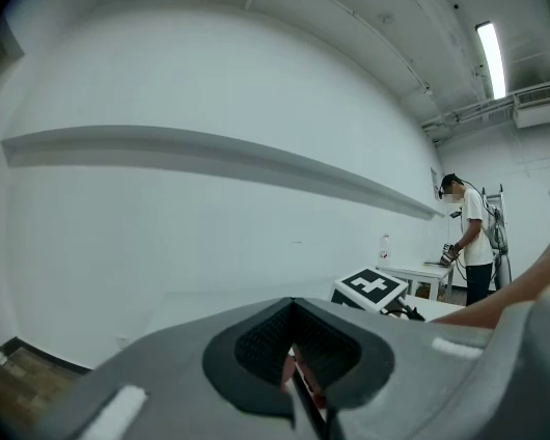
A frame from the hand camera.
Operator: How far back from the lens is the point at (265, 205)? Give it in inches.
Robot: Around 34.9 in.
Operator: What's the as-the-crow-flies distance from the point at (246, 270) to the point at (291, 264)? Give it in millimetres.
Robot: Around 271 mm.
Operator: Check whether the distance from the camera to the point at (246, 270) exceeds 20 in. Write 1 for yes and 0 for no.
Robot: 1
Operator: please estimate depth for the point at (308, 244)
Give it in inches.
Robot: Around 38.5 in.
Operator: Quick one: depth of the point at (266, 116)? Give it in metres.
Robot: Around 0.762 m.
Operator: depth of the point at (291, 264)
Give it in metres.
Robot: Around 0.925 m.
